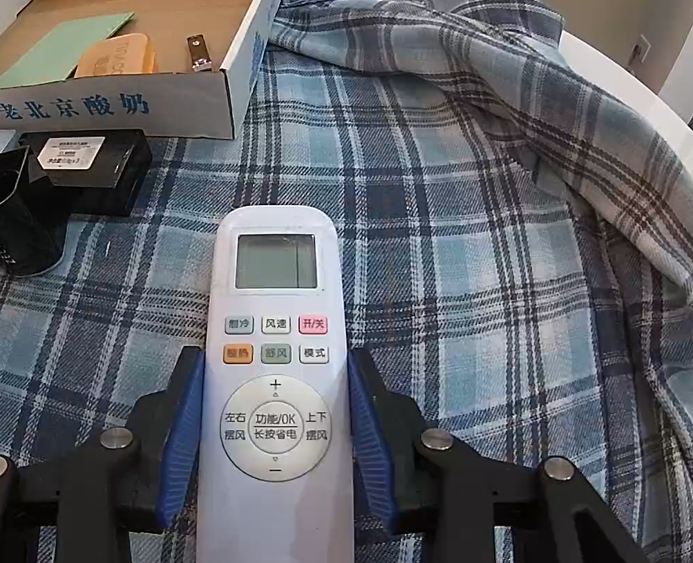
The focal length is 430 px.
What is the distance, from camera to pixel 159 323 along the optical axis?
0.133 m

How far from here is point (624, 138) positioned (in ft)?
0.462

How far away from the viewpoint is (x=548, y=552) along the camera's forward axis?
0.186ft

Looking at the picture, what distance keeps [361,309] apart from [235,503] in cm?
7.5

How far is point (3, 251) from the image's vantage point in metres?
0.119

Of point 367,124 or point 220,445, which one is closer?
point 220,445

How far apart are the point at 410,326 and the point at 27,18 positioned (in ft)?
1.205

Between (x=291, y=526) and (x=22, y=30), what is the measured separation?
36.9 cm

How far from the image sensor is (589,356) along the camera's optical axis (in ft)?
0.467

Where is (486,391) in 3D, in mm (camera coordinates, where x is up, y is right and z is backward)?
(-37, 48, -134)

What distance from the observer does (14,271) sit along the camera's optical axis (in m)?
0.129

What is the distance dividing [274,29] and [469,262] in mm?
178

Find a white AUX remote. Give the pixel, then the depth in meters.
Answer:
(276, 409), 0.108 meters

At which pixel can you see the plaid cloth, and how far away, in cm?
[479, 237], 16.4 cm

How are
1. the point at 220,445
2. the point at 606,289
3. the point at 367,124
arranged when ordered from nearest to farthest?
the point at 220,445 → the point at 606,289 → the point at 367,124

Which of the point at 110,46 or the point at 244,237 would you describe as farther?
the point at 110,46

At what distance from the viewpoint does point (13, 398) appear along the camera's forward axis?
0.364 ft

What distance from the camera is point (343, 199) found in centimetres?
16.6

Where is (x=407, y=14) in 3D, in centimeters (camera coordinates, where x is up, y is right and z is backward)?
(13.1, 3.6, -18.2)
